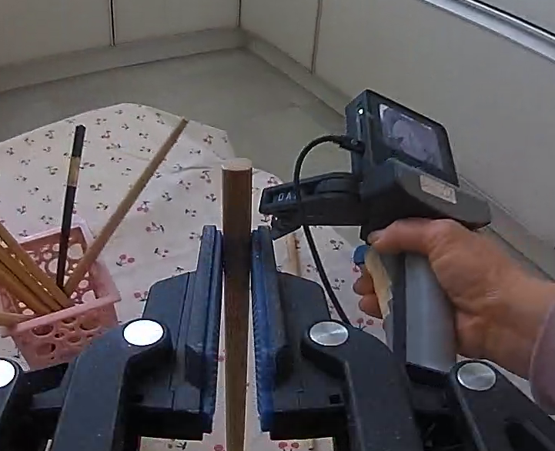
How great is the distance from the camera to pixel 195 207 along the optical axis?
0.482m

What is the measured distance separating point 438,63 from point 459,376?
33.17 inches

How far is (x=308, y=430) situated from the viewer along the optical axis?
75 mm

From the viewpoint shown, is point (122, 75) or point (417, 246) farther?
point (122, 75)

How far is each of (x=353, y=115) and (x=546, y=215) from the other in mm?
556

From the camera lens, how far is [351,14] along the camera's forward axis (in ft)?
3.114

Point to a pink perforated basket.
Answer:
(58, 300)

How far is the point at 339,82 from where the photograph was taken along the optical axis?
1.082 m

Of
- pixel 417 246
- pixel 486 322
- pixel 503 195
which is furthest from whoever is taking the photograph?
pixel 503 195

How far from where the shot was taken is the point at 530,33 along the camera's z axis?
2.040 ft

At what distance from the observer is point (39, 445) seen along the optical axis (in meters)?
0.071

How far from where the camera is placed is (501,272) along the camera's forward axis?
0.248 m

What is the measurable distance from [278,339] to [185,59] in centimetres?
139.1

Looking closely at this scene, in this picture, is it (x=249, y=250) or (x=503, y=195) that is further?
(x=503, y=195)

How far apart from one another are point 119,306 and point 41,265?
89mm

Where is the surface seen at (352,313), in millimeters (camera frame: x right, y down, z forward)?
(64, 77, 402)

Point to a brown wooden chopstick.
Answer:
[235, 362]

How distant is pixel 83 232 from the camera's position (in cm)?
30.5

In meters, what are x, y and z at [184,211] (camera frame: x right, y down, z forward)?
(-0.093, -0.013, 0.473)
